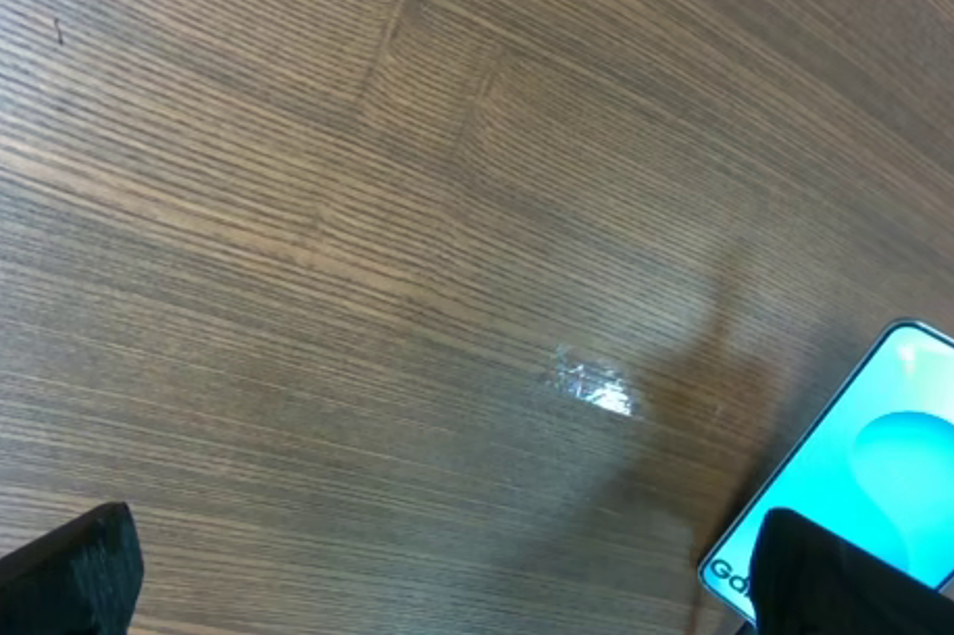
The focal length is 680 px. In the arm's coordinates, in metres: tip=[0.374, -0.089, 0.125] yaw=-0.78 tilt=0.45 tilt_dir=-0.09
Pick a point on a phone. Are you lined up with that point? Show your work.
Phone: at (944, 440)
Where the gripper would land: (306, 334)
Offset right in the image ≈ 0.195 m
Offset up in the image ≈ -0.032 m
Image right, in the arm's axes = (cos(yaw), sin(yaw)) = (cos(-0.78), sin(-0.78)) = (0.711, -0.703)
Image up, in the arm's axes = (-sin(yaw), cos(yaw)) = (0.703, 0.711)
Move = offset right · image right + offset up · image up = 0.195 · (0.711, -0.703) + (-0.032) · (0.703, 0.711) = (0.116, -0.160) m
New position = tip + move = (0.374, -0.089) + (0.116, -0.160) = (0.490, -0.249) m
Length of the move = √(0.116² + (-0.160)²) = 0.198 m
Lined up (within 0.02 m)? 0.198 ≥ 0.02, so no
